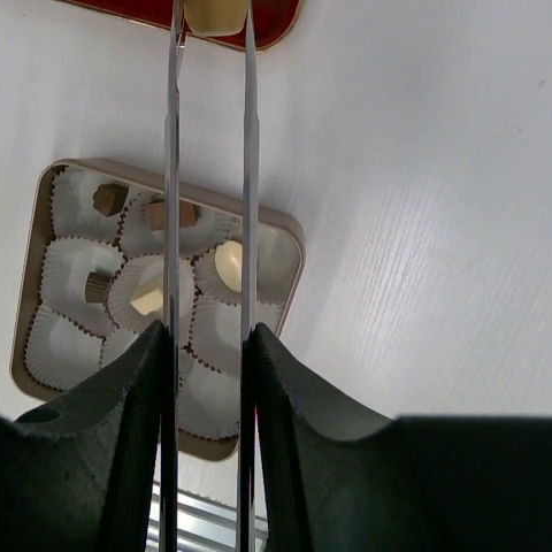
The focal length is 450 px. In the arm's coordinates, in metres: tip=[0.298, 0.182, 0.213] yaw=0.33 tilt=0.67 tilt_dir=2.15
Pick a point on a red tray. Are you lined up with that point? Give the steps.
Red tray: pixel (281, 20)
Where the gripper would land if lowered vertically: (260, 246)
Gap right in the picture ≈ 0.008 m
Gap up in the picture ≈ 0.149 m
Picture right, in the arm's axes = (cos(yaw), sin(yaw)) = (cos(0.33), sin(0.33)) = (0.946, 0.324)
Picture up, in the arm's axes = (-sin(yaw), cos(yaw)) = (-0.324, 0.946)
Move = gap right × picture right + gap up × picture up = 0.008 × (0.946, 0.324) + 0.149 × (-0.324, 0.946) = (-0.041, 0.144) m
Goal = tip + move = (0.298, 0.182) + (-0.041, 0.144) = (0.257, 0.326) m
Distance to move = √((-0.041)² + 0.144²) = 0.150 m
Lined up (within 0.02 m)? 0.150 ≥ 0.02, so no
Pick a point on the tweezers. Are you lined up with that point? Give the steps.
Tweezers: pixel (253, 135)
Where the gripper would land if lowered vertically: (260, 246)
Gap right in the picture ≈ -0.009 m
Gap up in the picture ≈ 0.076 m
Picture right, in the arm's axes = (cos(yaw), sin(yaw)) = (cos(0.33), sin(0.33)) = (0.946, 0.324)
Picture up, in the arm's axes = (-sin(yaw), cos(yaw)) = (-0.324, 0.946)
Move = gap right × picture right + gap up × picture up = -0.009 × (0.946, 0.324) + 0.076 × (-0.324, 0.946) = (-0.033, 0.069) m
Goal = tip + move = (0.298, 0.182) + (-0.033, 0.069) = (0.265, 0.251) m
Distance to move = √((-0.033)² + 0.069²) = 0.076 m
Lined up (within 0.02 m)? 0.076 ≥ 0.02, so no
